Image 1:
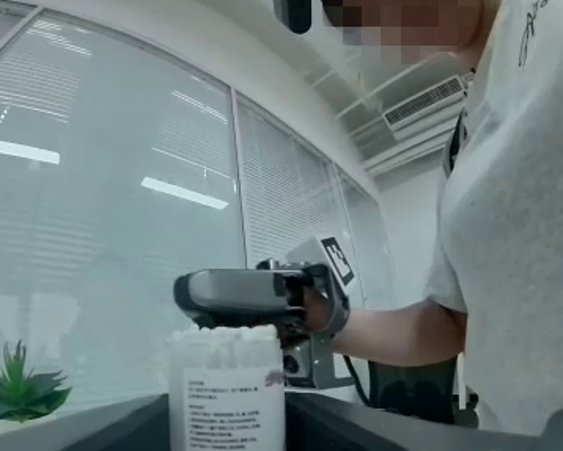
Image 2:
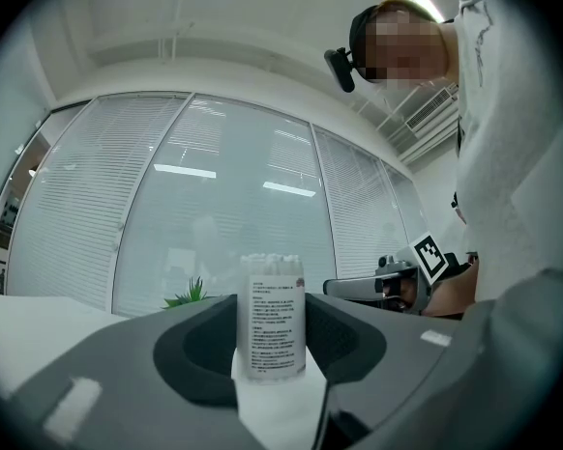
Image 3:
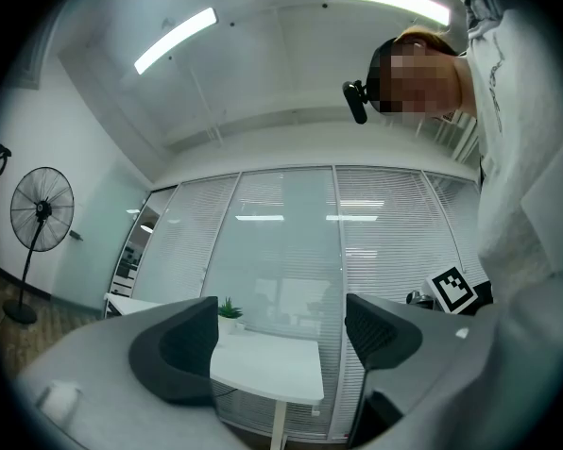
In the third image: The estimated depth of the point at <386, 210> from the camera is 102.7 cm.
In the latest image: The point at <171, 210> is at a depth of 161.1 cm.
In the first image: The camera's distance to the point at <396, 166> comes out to 275.2 cm.
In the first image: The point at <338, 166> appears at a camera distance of 215.5 cm.
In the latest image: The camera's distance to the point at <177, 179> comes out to 191.6 cm.
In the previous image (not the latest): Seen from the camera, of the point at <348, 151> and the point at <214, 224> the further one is the point at <348, 151>.
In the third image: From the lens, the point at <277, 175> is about 148.8 cm away.
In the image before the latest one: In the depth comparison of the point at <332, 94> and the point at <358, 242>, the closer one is the point at <358, 242>.
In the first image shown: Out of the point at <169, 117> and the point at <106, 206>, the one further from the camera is the point at <169, 117>.
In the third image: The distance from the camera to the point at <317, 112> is 180.0 cm.
